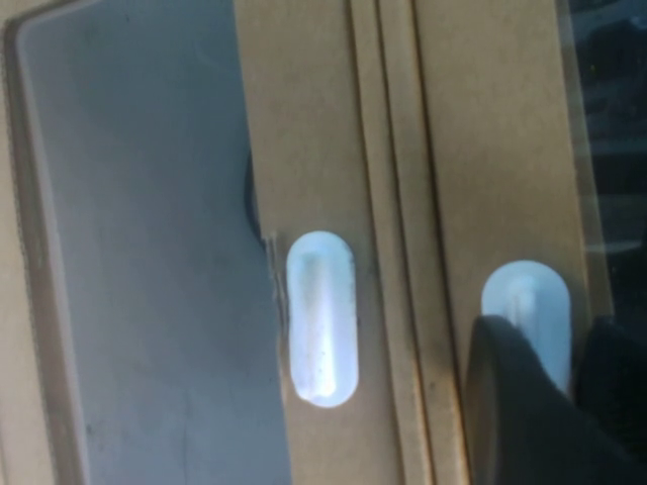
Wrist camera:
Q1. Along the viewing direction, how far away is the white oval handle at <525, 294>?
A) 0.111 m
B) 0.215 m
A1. A

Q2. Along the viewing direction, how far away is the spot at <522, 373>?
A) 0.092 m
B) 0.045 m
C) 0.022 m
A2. A

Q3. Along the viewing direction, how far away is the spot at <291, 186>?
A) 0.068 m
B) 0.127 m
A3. B

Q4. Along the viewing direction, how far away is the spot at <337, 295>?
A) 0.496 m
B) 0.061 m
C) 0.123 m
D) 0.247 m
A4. C

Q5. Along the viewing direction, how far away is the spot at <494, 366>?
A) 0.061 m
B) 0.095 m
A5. B

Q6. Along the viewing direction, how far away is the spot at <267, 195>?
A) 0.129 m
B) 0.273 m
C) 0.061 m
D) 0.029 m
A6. A

